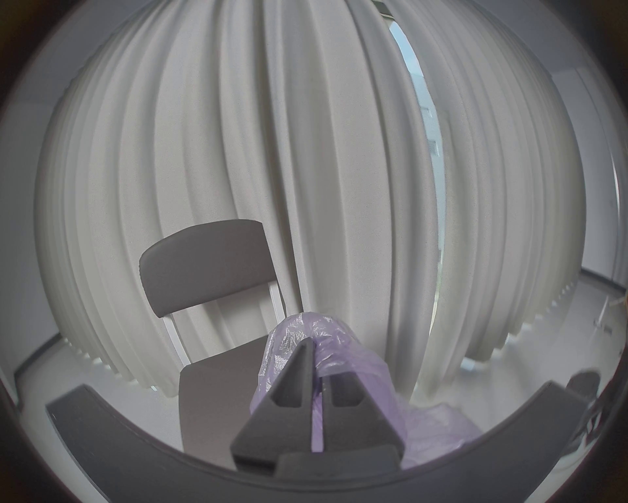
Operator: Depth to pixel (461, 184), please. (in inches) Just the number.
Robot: 13.3
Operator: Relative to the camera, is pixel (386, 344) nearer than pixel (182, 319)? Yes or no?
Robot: yes
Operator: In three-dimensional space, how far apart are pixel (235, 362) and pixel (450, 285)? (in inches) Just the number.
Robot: 25.8
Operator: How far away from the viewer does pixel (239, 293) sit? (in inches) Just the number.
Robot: 21.9
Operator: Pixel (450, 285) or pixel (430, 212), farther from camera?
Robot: pixel (450, 285)
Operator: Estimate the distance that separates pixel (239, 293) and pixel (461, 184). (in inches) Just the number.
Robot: 29.8
